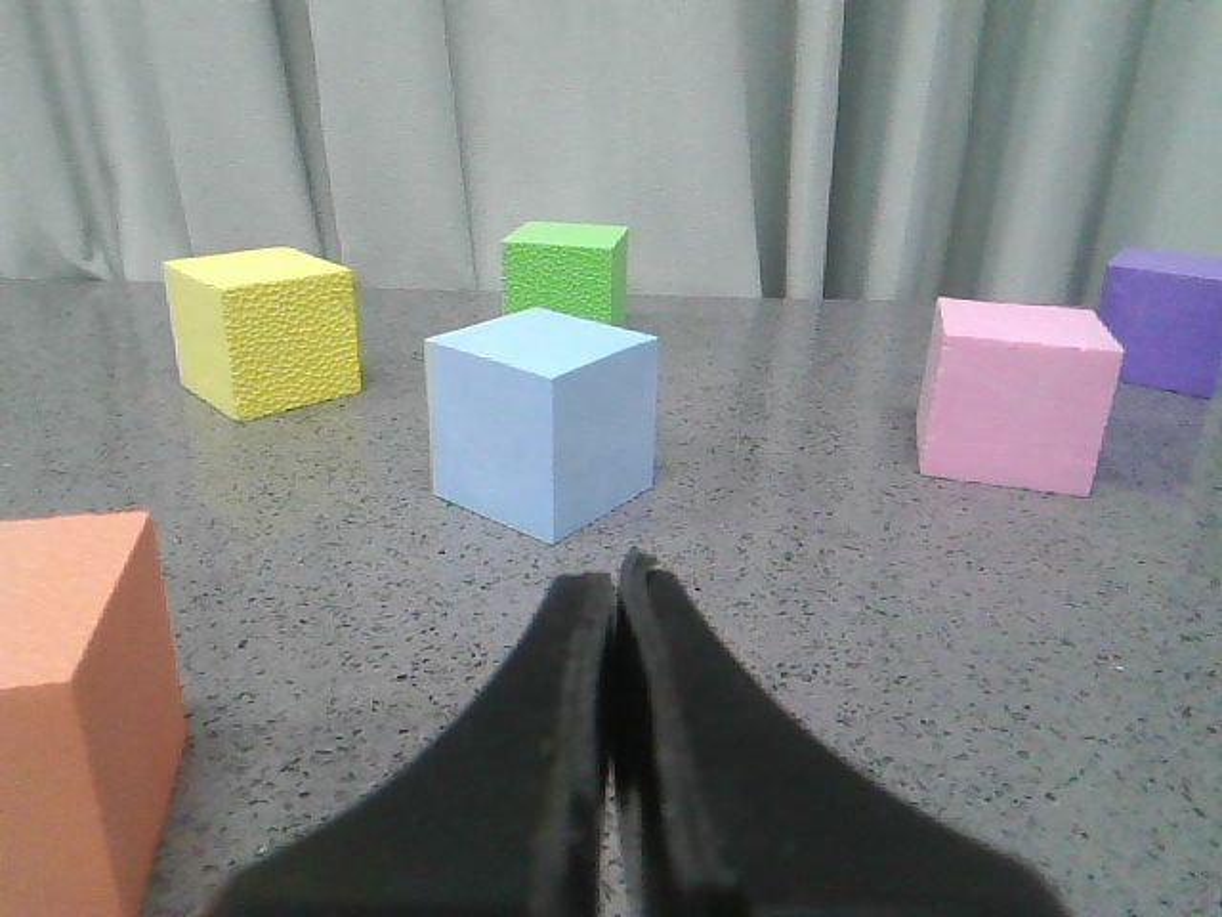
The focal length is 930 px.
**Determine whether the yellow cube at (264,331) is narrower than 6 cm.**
nope

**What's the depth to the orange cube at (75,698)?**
Judging by eye, the orange cube at (75,698) is 15.5 cm from the camera.

